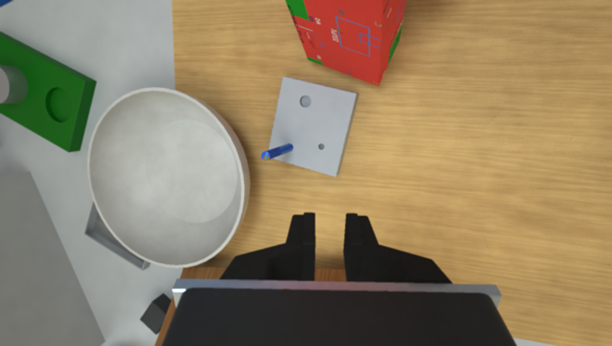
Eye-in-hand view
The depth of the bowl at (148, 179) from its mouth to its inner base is 1.7 inches.
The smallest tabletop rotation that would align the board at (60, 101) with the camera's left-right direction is 24°.
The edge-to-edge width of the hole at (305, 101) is 0.4 inches.
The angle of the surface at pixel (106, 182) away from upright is 19°.
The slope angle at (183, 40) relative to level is 0°.
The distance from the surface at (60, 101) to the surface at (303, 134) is 10.4 inches.
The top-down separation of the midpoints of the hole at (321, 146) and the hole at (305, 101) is 1.5 inches.
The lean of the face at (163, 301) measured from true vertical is 0°.
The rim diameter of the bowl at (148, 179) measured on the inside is 6.0 inches.
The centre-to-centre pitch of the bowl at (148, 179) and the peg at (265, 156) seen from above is 4.3 inches.
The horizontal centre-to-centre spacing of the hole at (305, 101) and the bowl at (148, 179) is 5.4 inches.
